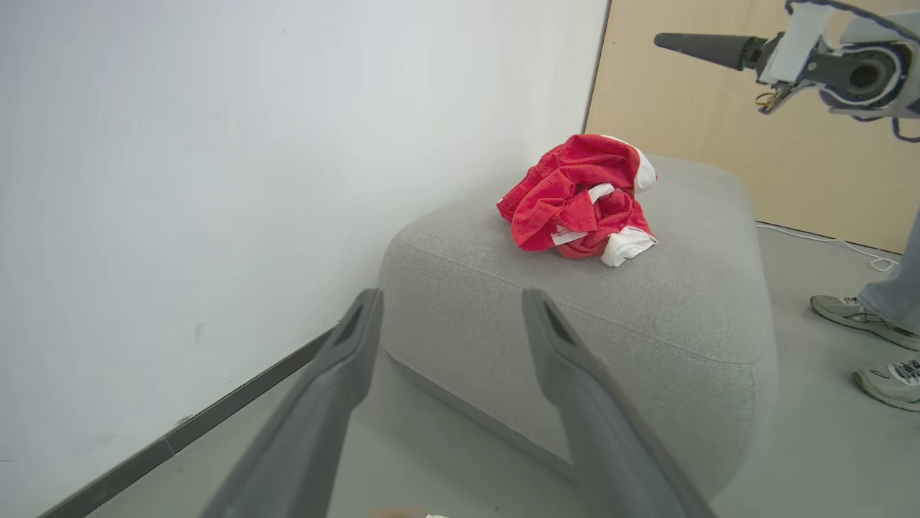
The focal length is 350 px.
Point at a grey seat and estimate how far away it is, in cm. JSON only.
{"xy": [669, 315], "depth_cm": 37.5}
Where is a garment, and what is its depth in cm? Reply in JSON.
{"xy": [570, 207], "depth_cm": 42.2}
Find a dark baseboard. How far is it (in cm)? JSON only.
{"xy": [126, 473], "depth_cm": 47.8}
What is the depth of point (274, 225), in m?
0.57
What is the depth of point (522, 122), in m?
1.24
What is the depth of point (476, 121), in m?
0.99
